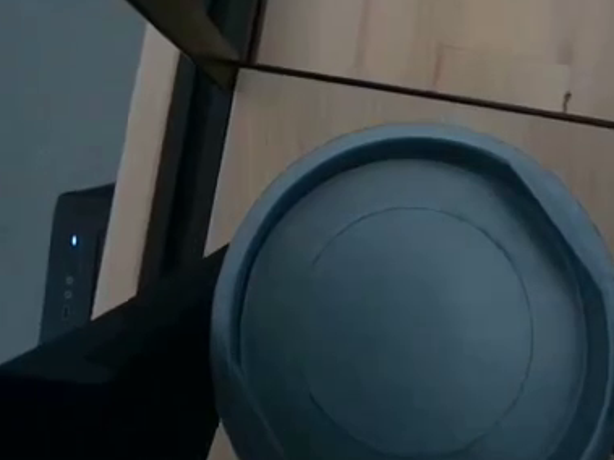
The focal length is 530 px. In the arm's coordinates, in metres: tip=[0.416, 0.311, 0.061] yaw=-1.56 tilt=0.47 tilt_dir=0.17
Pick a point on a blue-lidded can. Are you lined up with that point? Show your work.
Blue-lidded can: at (420, 298)
Spot straight below the gripper: (413, 275)
Error right in the image ≈ 0.001 m
Error up in the image ≈ -0.002 m
Image right, in the arm's axes = (cos(yaw), sin(yaw)) = (cos(-1.56), sin(-1.56)) = (0.011, -1.000)
Image up, in the arm's axes = (-sin(yaw), cos(yaw)) = (1.000, 0.011)
Move = error right × image right + error up × image up = 0.001 × (0.011, -1.000) + (-0.002) × (1.000, 0.011) = (-0.002, -0.001) m
New position = tip + move = (0.416, 0.311) + (-0.002, -0.001) = (0.414, 0.310) m
Length of the move = √((-0.002)² + (-0.001)²) = 0.002 m
Lined up (within 0.02 m)? 0.002 < 0.02, so yes
